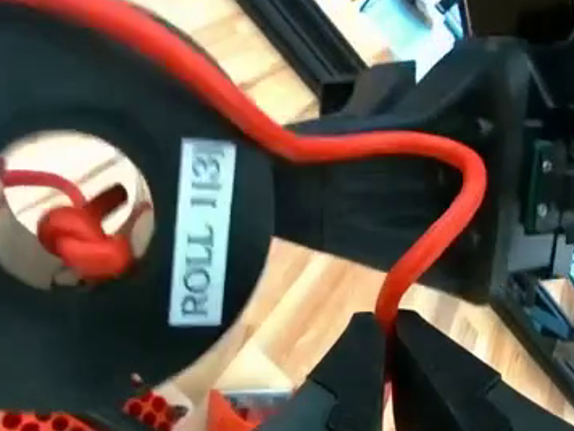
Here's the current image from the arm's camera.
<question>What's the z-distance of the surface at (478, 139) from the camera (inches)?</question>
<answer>4.5 inches</answer>
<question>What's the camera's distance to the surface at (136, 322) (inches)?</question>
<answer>3.4 inches</answer>
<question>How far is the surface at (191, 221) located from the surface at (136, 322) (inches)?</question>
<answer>0.7 inches</answer>
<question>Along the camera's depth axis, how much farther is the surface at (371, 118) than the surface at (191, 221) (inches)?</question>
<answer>1.3 inches</answer>
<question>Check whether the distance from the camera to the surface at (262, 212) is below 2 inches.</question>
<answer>No</answer>
